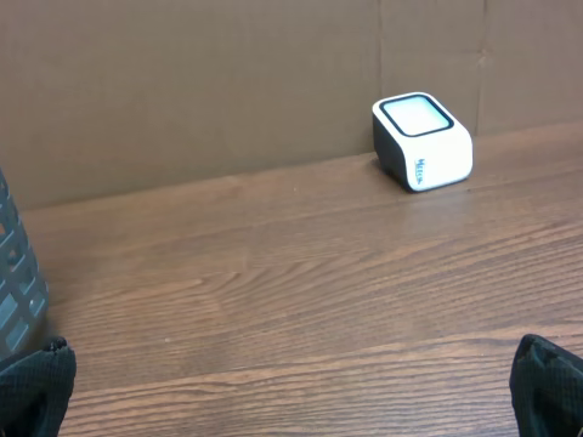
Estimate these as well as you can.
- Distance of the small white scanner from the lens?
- From the lens, the small white scanner is about 46.5 cm away.
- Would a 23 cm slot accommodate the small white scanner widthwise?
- Yes
